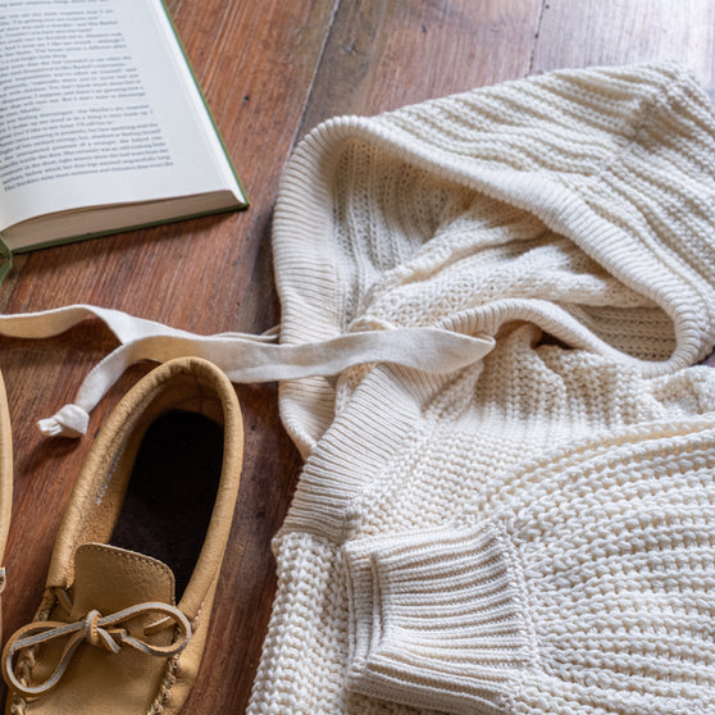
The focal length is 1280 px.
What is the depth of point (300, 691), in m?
0.662
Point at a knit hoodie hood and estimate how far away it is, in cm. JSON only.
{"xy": [513, 222], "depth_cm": 78.5}
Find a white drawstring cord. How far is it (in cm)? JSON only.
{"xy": [151, 344], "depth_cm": 76.8}
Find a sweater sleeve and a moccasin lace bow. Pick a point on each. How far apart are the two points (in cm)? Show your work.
Sweater sleeve: at (622, 599), depth ≈ 63.8 cm
Moccasin lace bow: at (95, 638), depth ≈ 65.4 cm
Difference across the image ≈ 26.7 cm
Depth difference = 65.4 − 63.8 = 1.6 cm
Straight-line distance = √(difference across the image² + depth difference²) = √(26.7² + 1.6²) = 26.7 cm
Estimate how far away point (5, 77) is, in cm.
80.9
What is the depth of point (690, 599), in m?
0.636
